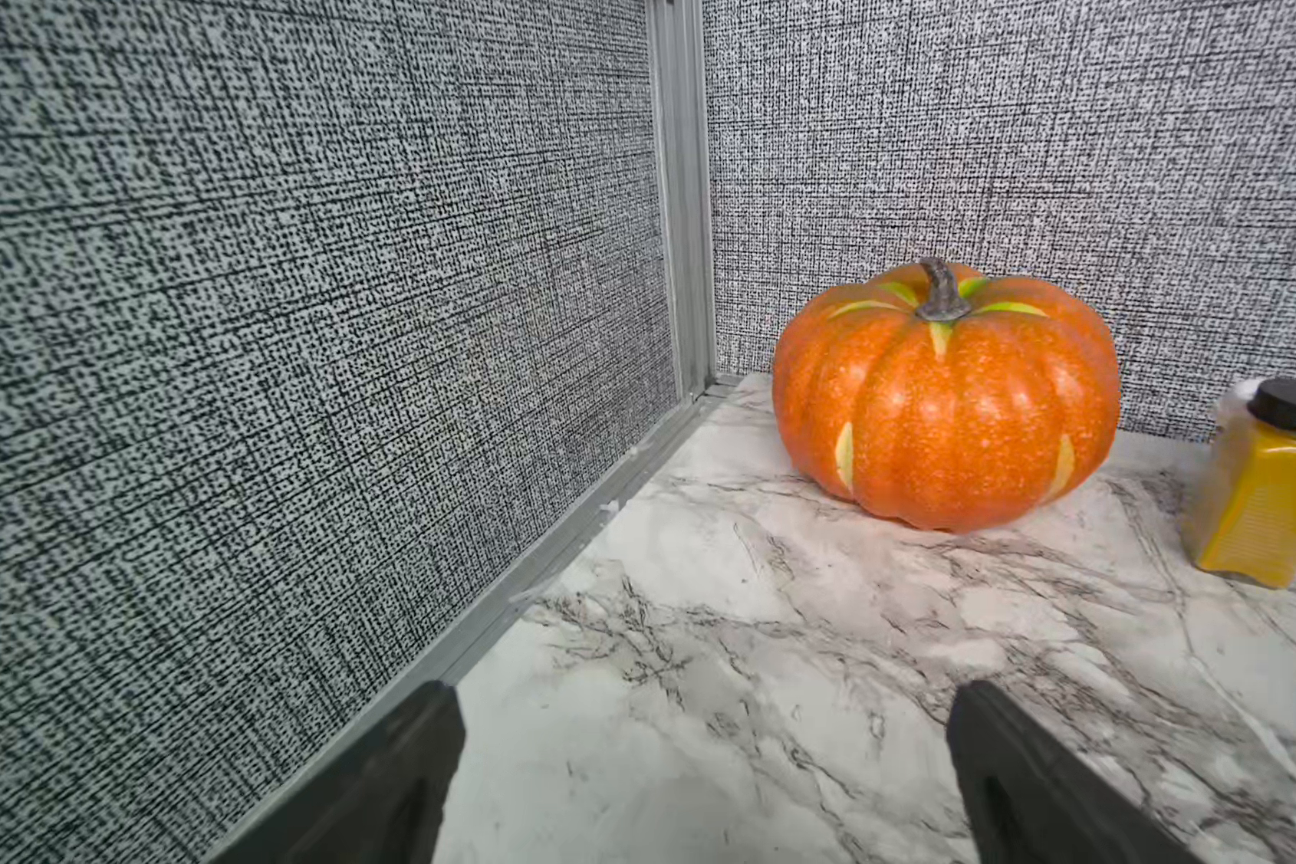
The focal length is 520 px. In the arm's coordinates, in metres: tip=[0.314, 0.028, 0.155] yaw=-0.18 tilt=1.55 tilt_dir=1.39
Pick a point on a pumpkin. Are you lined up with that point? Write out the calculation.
Pumpkin: at (948, 413)
Where the gripper would land if lowered straight down: below the image
Offset right in the image ≈ 0.137 m
Offset up in the image ≈ 0.191 m
Image right, in the arm's axes = (cos(yaw), sin(yaw)) = (cos(-0.18), sin(-0.18)) = (0.984, -0.179)
Image up, in the arm's axes = (-sin(yaw), cos(yaw)) = (0.179, 0.984)
Move = offset right · image right + offset up · image up = 0.137 · (0.984, -0.179) + 0.191 · (0.179, 0.984) = (0.169, 0.163) m
New position = tip + move = (0.314, 0.028) + (0.169, 0.163) = (0.483, 0.191) m
Distance to move = √(0.169² + 0.163²) = 0.235 m
Lined up (within 0.02 m)? 0.235 ≥ 0.02, so no
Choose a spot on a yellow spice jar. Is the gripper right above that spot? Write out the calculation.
Yellow spice jar: at (1274, 494)
Where the gripper would land if lowered straight down: below the image
Offset right in the image ≈ 0.302 m
Offset up in the image ≈ 0.161 m
Image right, in the arm's axes = (cos(yaw), sin(yaw)) = (cos(-0.18), sin(-0.18)) = (0.984, -0.179)
Image up, in the arm's axes = (-sin(yaw), cos(yaw)) = (0.179, 0.984)
Move = offset right · image right + offset up · image up = 0.302 · (0.984, -0.179) + 0.161 · (0.179, 0.984) = (0.326, 0.104) m
New position = tip + move = (0.314, 0.028) + (0.326, 0.104) = (0.640, 0.132) m
Distance to move = √(0.326² + 0.104²) = 0.342 m
Lined up (within 0.02 m)? 0.342 ≥ 0.02, so no
